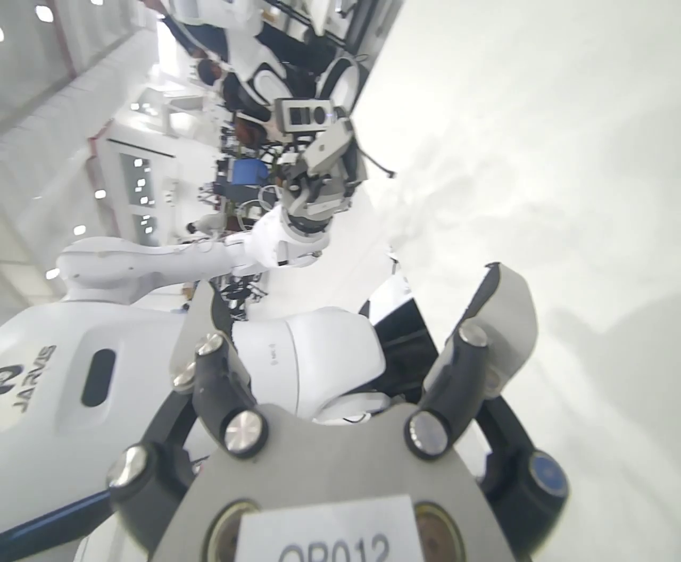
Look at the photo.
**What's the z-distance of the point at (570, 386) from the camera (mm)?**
186mm from the camera.

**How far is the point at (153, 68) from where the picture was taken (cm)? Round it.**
It's about 371cm away.

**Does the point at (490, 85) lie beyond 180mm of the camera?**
Yes

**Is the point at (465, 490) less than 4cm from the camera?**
No

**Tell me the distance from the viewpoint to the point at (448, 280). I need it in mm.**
The depth is 300mm.

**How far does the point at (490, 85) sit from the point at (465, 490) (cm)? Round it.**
Around 35cm.

